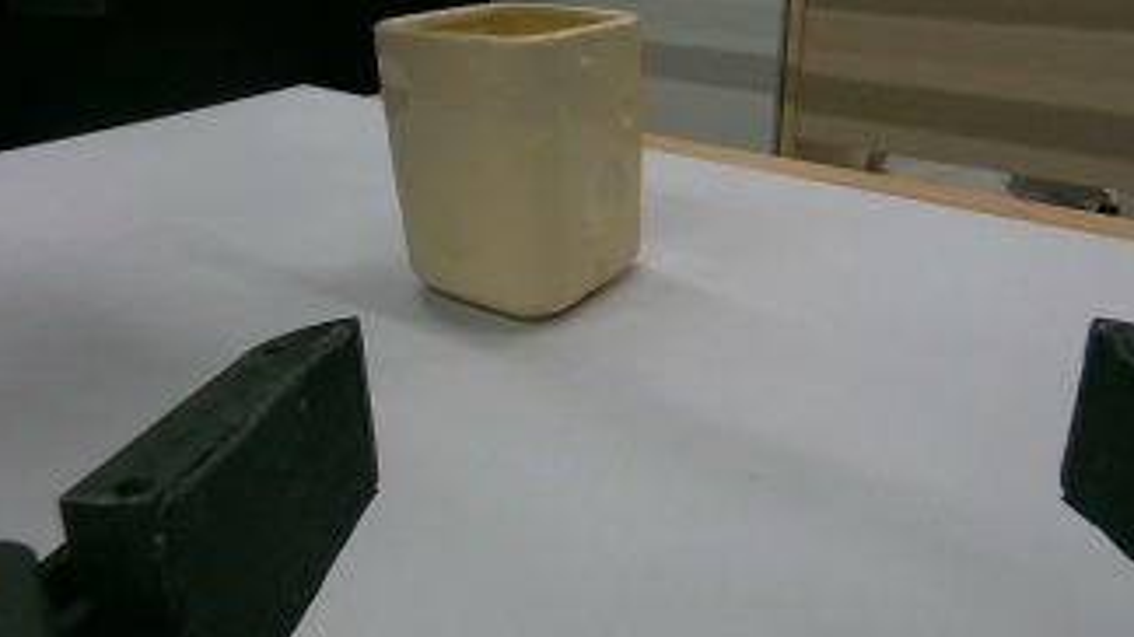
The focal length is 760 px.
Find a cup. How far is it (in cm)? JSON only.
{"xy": [509, 78], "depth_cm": 25.2}
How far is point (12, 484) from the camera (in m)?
0.220
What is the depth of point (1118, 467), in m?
0.086
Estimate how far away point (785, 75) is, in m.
1.524
